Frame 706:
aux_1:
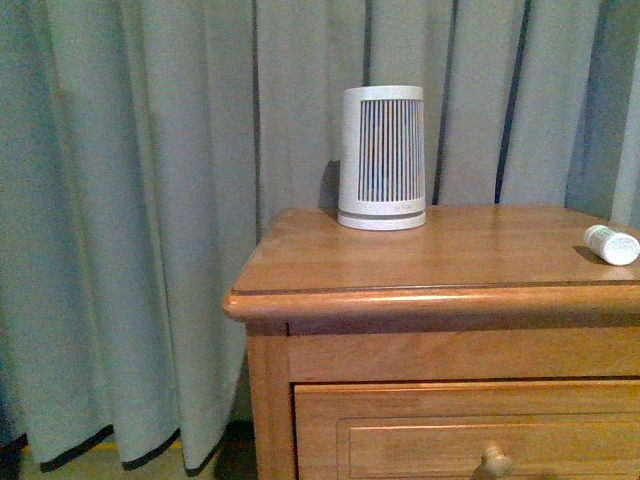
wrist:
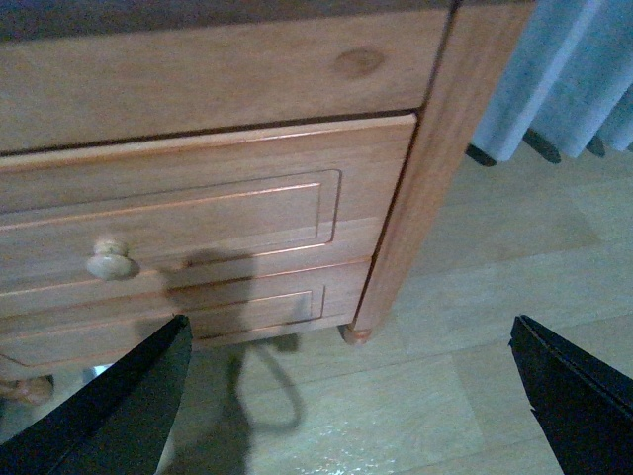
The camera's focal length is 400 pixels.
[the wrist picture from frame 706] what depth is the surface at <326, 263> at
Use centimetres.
33.2cm
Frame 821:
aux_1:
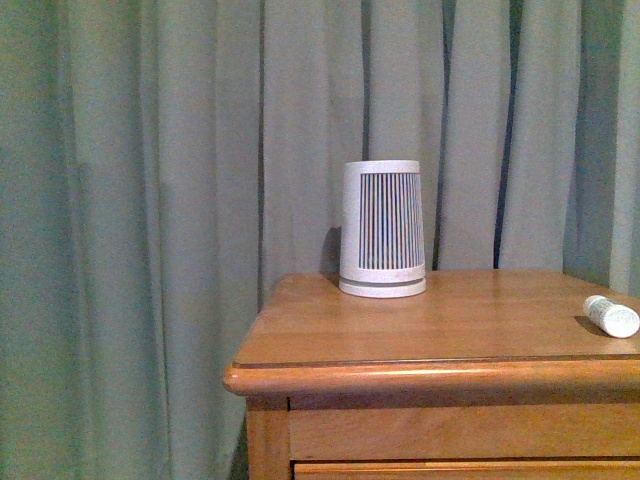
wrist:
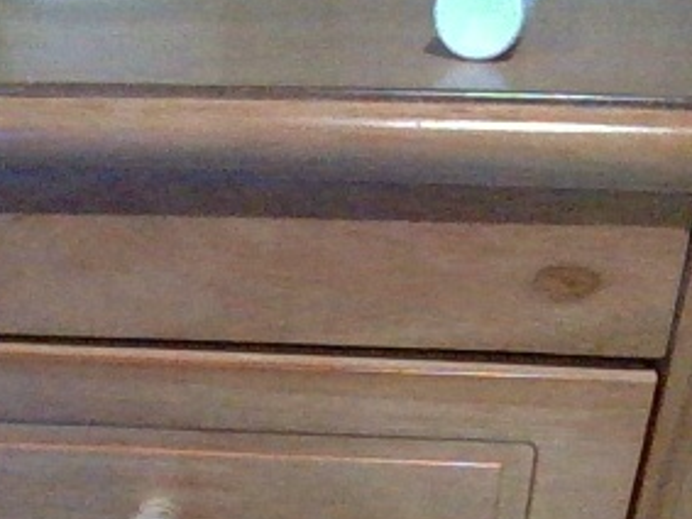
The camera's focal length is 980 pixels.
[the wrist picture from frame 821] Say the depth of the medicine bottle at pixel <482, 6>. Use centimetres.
33.8cm
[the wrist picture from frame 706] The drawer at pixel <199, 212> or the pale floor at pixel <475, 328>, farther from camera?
the pale floor
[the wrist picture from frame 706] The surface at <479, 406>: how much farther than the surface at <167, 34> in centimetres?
36.7cm
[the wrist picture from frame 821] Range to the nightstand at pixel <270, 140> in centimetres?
30.8cm
